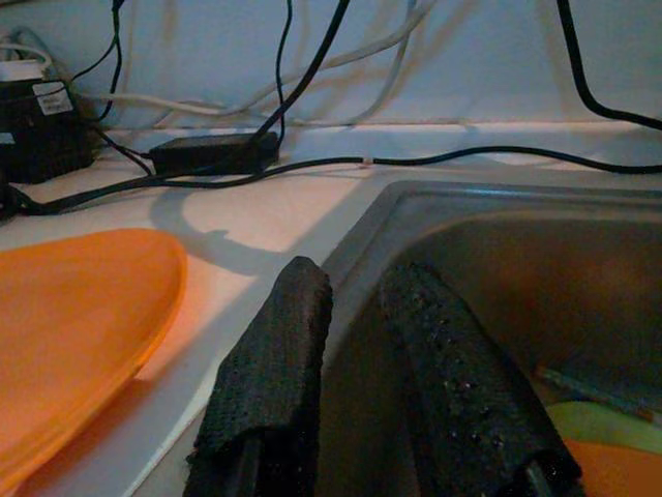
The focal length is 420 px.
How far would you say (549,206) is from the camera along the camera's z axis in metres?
0.283

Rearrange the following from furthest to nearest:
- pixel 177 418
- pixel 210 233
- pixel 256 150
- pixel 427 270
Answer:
pixel 256 150 > pixel 210 233 > pixel 177 418 > pixel 427 270

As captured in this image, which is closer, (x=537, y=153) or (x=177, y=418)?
(x=177, y=418)

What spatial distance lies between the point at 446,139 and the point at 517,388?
0.345m

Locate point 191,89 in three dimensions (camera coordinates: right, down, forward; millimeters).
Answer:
(-153, -172, 460)

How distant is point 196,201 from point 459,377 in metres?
0.338

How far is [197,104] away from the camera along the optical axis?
467 mm

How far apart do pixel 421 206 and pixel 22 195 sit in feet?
1.180

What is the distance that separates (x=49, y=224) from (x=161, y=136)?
18.6cm

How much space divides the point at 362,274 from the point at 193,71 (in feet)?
1.126

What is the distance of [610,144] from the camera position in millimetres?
323

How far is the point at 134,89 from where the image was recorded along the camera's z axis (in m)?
0.491

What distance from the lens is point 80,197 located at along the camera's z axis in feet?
1.243

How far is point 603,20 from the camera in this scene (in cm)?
29.7

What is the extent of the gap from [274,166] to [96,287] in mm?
238

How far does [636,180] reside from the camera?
1.001 feet

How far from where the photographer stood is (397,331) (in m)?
0.081

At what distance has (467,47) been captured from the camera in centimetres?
34.2

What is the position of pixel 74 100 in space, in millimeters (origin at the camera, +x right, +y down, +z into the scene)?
(-305, -172, 495)

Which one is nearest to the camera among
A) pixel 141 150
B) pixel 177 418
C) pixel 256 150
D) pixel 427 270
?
pixel 427 270

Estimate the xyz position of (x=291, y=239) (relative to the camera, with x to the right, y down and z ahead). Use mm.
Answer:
(-25, -3, 279)

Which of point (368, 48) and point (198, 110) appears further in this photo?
point (198, 110)

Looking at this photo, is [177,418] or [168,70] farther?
[168,70]
